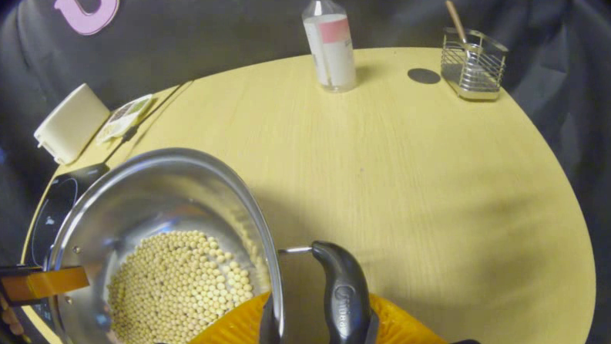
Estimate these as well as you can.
**Question:** Camera distance of the white bottle at (330, 42), in cm?
**Answer:** around 28.8 centimetres

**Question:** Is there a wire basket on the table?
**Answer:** Yes, there is a metal wire basket on the table.

**Question:** distance from the surface at (215, 99) to the surface at (261, 45), in cm?
**Answer:** around 17.2 centimetres

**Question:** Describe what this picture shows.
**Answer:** A metal pot or bowl holding many small, round, pale yellow beans or similar pieces is at the left of a light wooden table, with a bottle and a wire basket near the table's far edge.

**Question:** How much is the distance from the white bottle at (330, 42) to the pot at (149, 196), in cm?
**Answer:** around 30.3 centimetres

